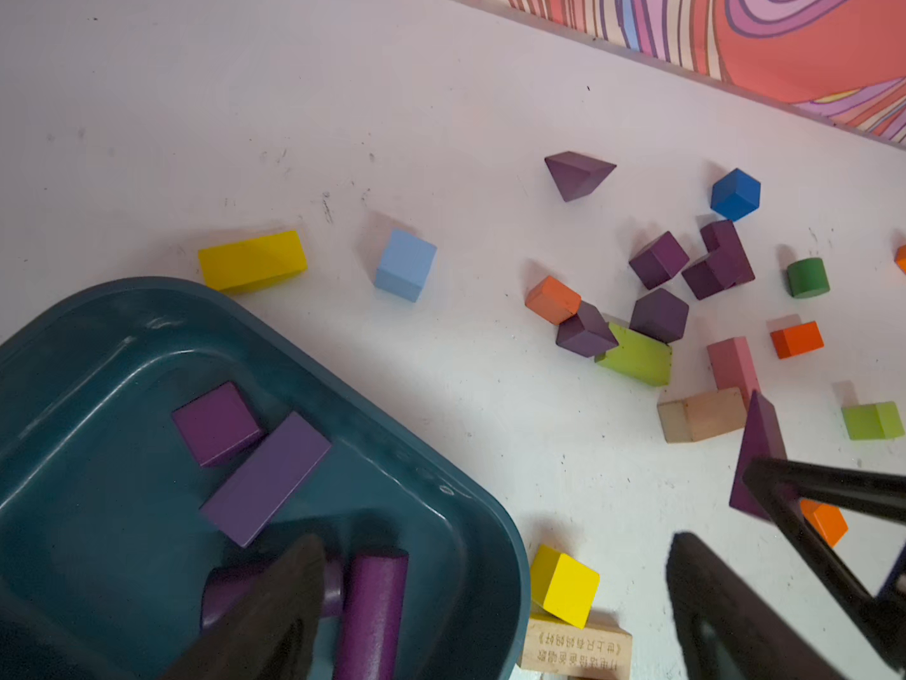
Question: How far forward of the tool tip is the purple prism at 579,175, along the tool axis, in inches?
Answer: 11.2 in

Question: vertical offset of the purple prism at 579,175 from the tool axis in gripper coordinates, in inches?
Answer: 1.2 in up

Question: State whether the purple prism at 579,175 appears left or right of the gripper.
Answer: right

